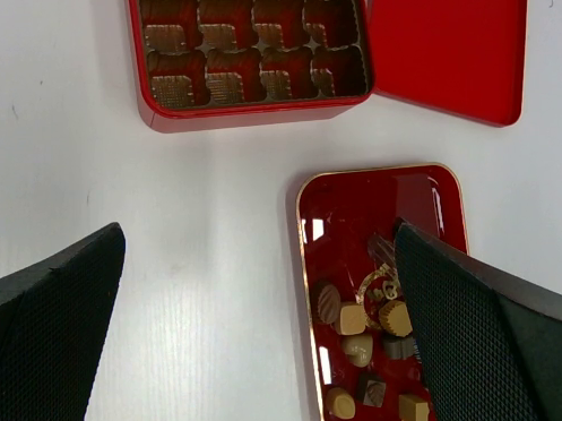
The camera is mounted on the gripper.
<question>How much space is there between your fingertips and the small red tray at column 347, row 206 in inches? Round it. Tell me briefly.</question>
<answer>10 inches, roughly.</answer>
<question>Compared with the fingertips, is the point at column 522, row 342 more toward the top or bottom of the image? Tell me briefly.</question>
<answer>The point at column 522, row 342 is nearer the bottom of the image than the fingertips.</answer>
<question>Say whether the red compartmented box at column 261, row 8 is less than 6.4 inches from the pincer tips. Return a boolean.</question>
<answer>False</answer>
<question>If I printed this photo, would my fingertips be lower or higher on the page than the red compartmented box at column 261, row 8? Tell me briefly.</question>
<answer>The fingertips are lower in the photo.</answer>
